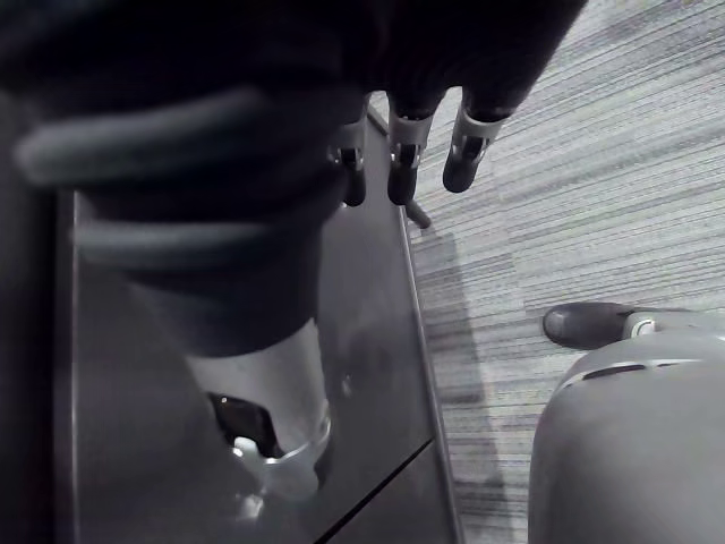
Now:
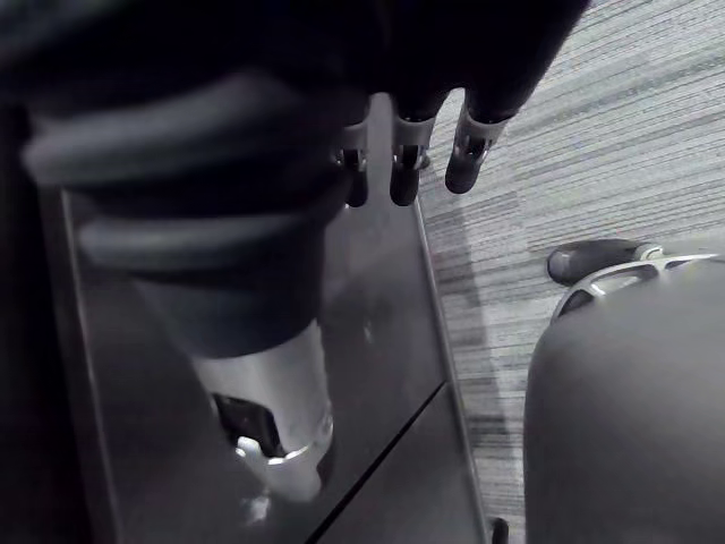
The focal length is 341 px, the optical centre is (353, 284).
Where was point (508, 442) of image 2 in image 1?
[507, 511]
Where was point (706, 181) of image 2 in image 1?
[695, 250]
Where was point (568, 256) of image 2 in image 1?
[563, 317]
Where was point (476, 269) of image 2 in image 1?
[474, 325]
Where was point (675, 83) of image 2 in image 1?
[659, 159]
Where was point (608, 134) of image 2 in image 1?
[597, 203]
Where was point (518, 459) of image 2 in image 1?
[517, 530]
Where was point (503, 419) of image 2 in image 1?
[502, 485]
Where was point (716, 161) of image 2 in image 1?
[704, 231]
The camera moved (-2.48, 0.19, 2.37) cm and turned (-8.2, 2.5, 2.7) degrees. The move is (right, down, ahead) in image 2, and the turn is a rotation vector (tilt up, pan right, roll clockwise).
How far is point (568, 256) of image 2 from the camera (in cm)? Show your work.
Same point in image 1: (563, 317)
Lens distortion: small
Corrected for the turn = (563, 317) rotated by (8.2, -2.5, -2.7) degrees = (543, 259)
Parallax in x = 543 − 568 = -25 px
Pixels from centre = 543 − 353 = 190 px
Depth = (focal length × move right − pixels from centre × move ahead) ÷ parallax = (341 × (-2.48) − 190 × 2.37) ÷ (-25) = (-845.68 − 450.3) ÷ (-25) = -1295.98 ÷ (-25) = 51.8 cm
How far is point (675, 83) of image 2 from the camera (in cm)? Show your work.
Same point in image 1: (659, 159)
Lens distortion: too large to triangulate
Depth by eye ≈ 45.6 cm
